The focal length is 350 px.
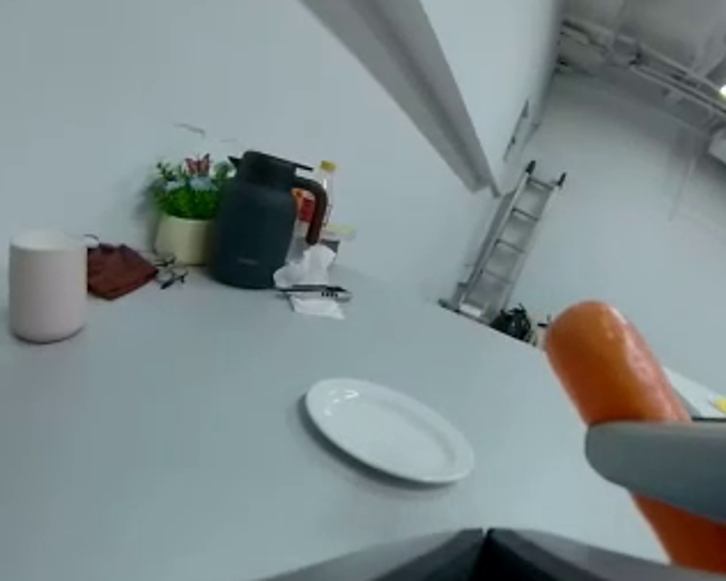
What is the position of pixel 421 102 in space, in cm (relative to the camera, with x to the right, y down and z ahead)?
(20.6, -79.4, 140.4)

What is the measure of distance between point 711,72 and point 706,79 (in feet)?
0.476

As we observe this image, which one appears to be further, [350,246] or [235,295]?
[350,246]

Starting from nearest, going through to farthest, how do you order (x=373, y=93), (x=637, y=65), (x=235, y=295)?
(x=235, y=295), (x=373, y=93), (x=637, y=65)

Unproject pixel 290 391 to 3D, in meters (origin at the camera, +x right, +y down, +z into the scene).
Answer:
(-0.076, 0.100, 0.353)

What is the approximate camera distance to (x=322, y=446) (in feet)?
0.925

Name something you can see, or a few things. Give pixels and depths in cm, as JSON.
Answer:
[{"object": "sausage", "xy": [635, 407], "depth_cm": 9.9}, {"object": "plate", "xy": [389, 435], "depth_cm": 30.7}]

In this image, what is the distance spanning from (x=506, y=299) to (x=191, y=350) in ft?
11.195

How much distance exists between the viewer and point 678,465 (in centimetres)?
6.9

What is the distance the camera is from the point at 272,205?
0.573 metres

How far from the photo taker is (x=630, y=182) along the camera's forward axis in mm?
2847

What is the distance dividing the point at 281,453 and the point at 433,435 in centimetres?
14.8

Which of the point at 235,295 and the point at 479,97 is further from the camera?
the point at 479,97

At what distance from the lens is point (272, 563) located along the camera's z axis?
0.557ft

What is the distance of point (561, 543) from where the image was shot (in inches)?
2.65

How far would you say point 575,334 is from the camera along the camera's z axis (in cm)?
12.3

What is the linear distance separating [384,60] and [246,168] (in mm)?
776

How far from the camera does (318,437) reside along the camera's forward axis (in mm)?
293
